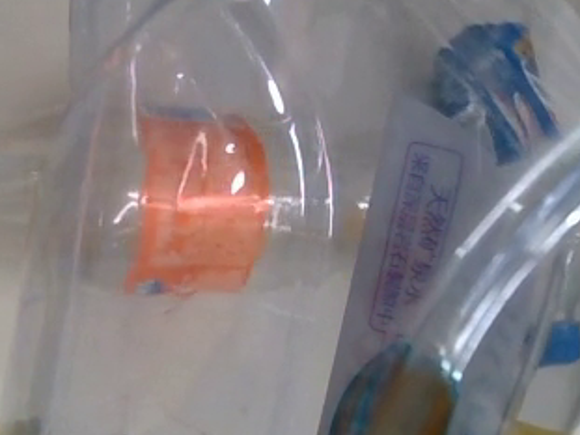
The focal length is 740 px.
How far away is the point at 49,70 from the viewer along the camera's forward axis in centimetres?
30.1

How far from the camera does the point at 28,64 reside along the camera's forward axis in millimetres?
296

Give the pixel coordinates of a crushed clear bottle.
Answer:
(133, 14)

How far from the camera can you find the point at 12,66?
0.292 m

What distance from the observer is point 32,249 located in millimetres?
272

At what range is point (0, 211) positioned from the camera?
0.270 meters
